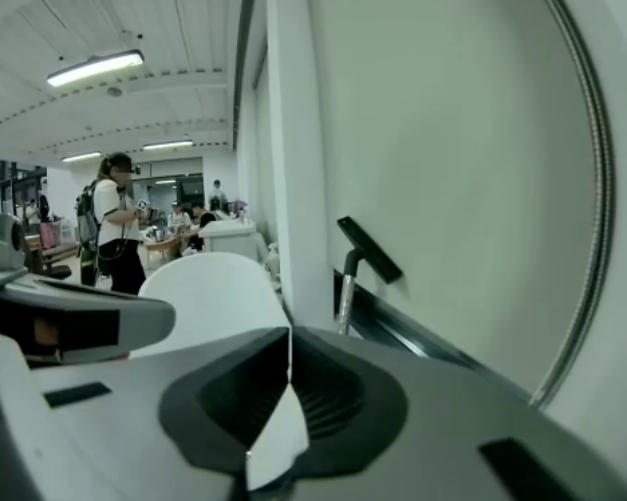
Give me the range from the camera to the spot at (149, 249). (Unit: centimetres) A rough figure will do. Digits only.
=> 287
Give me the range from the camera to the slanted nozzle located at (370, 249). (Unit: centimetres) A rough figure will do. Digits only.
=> 53
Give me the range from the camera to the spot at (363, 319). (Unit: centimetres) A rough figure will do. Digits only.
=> 90
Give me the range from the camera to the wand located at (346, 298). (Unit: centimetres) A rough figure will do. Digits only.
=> 54
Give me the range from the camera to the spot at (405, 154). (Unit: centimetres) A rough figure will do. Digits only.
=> 40
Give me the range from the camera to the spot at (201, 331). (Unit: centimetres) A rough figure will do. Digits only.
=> 103
